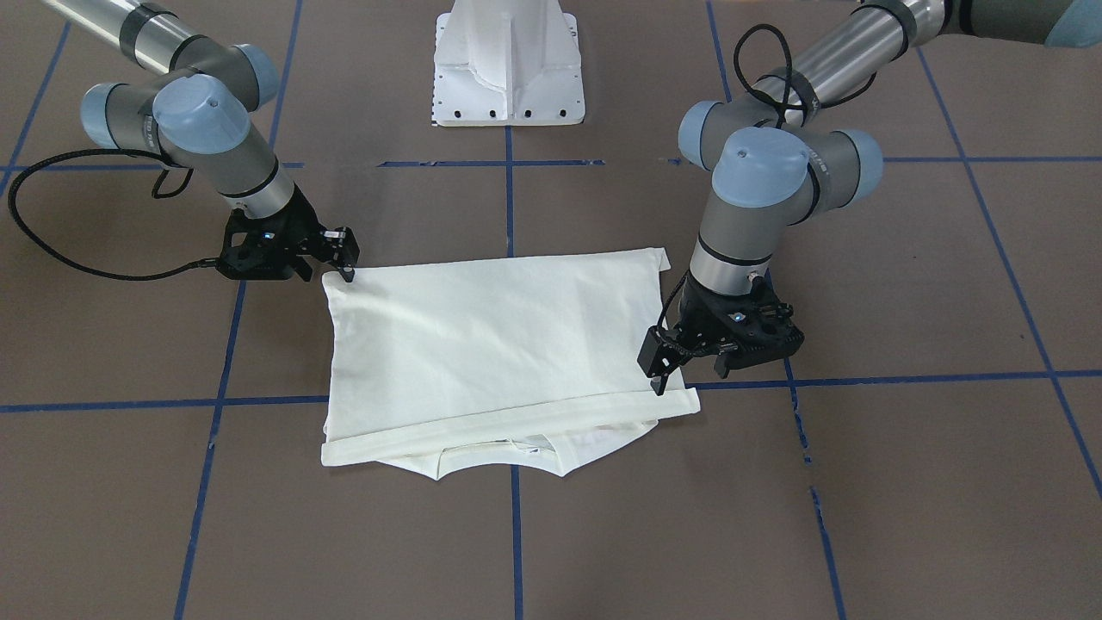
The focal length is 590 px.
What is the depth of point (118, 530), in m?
0.741
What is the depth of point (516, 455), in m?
0.793
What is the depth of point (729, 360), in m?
0.570
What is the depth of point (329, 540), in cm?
74.7
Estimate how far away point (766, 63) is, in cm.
112.4
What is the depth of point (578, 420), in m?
0.804
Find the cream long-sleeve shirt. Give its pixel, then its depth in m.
(439, 370), 0.829 m
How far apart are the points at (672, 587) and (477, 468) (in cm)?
28.7
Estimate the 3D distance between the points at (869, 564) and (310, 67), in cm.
117.6
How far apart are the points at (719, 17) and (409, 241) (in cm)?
76.8
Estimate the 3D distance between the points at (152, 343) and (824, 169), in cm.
88.7
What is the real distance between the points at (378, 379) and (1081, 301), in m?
1.082
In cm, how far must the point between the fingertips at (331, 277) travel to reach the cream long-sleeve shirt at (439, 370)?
21.7
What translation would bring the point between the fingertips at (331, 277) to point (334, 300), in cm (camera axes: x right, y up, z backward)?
1.1, -3.3, 1.6
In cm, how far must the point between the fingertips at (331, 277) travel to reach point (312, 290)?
4.0
